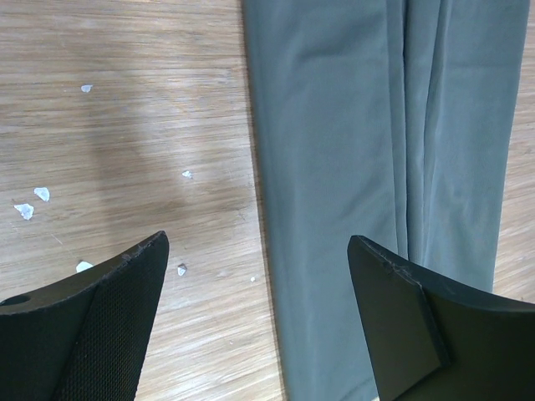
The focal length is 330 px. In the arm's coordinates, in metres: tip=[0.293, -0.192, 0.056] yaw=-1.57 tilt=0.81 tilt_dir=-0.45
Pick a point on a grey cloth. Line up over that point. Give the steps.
Grey cloth: at (383, 99)
Spot straight below the gripper: (229, 222)
Error right in the picture ≈ 0.108 m
Error up in the picture ≈ 0.074 m
Picture right, in the arm's axes = (cos(yaw), sin(yaw)) = (cos(-1.57), sin(-1.57)) = (0.001, -1.000)
Picture up, in the arm's axes = (-sin(yaw), cos(yaw)) = (1.000, 0.001)
Move = error right × picture right + error up × picture up = 0.108 × (0.001, -1.000) + 0.074 × (1.000, 0.001) = (0.074, -0.108) m
New position = tip + move = (0.293, -0.192) + (0.074, -0.108) = (0.367, -0.300) m
Distance to move = √(0.074² + (-0.108)²) = 0.131 m
Lined up before the move (within 0.02 m)? 0.131 ≥ 0.02, so no
